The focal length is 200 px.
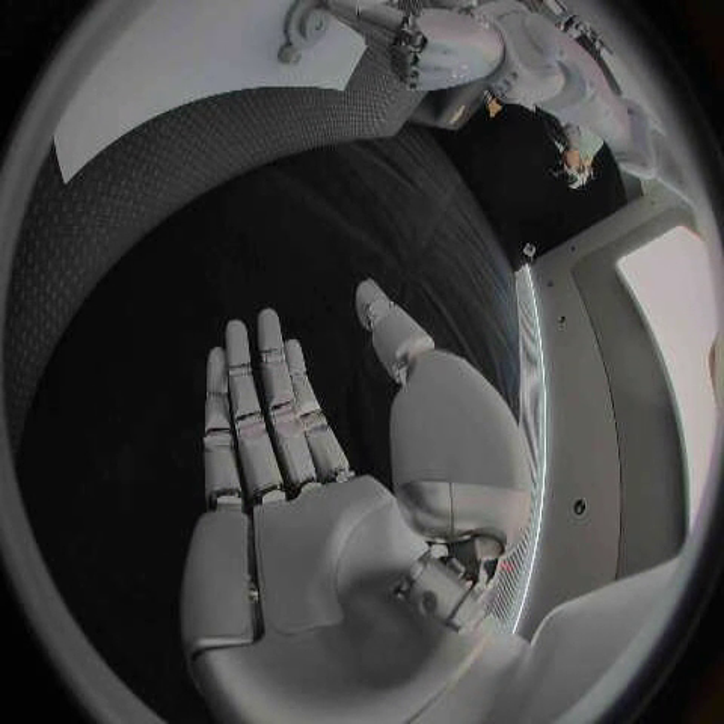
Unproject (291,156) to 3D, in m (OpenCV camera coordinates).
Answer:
(-0.122, -0.310, 0.296)

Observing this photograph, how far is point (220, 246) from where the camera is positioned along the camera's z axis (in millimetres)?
214

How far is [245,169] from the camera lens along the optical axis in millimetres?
225

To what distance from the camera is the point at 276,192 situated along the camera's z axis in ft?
0.907

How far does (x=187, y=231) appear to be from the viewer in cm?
18.1

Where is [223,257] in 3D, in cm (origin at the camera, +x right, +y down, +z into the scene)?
(-17.3, -10.8, 21.7)

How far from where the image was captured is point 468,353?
1029 mm

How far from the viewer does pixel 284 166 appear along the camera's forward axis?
0.938 ft

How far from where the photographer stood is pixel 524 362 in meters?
1.738

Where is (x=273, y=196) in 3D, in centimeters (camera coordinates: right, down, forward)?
(-13.5, -21.4, 27.2)

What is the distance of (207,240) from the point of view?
20.1 cm

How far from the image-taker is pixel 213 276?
8.13 inches
